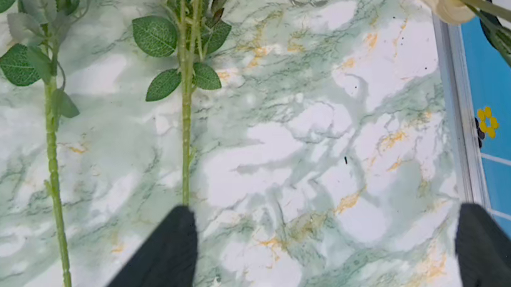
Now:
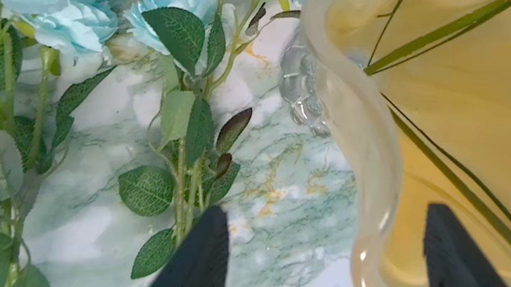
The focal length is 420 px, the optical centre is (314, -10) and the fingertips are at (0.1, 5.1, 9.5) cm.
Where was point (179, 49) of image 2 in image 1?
out of view
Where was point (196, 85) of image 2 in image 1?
out of view
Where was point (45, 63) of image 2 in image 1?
out of view
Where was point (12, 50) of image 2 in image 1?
out of view
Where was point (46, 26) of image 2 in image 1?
out of view
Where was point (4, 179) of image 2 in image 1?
[43, 9]
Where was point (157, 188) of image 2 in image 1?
[163, 35]
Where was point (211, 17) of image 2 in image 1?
out of view
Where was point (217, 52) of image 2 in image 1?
out of view
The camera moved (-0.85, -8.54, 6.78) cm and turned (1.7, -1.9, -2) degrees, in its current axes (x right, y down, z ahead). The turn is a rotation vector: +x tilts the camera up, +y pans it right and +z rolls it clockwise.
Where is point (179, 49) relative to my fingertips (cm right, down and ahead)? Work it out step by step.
Same point in image 1: out of view, so can't triangulate
Depth: about 23.2 cm
Right of the camera: about -7.5 cm
Down from the camera: about 3.0 cm
From the fingertips = (right, down, depth) - fingertips = (-7.5, 3.0, 23.2) - (0.1, 5.1, 9.5) = (-7.6, -2.1, 13.7) cm
Between the fingers? no
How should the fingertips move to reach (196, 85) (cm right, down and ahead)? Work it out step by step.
Same point in image 1: out of view, so can't triangulate
Depth: about 27.8 cm
Right of the camera: about -7.9 cm
Down from the camera: about 5.9 cm
From the fingertips = (right, down, depth) - fingertips = (-7.9, 5.9, 27.8) - (0.1, 5.1, 9.5) = (-8.0, 0.8, 18.3) cm
Between the fingers? no
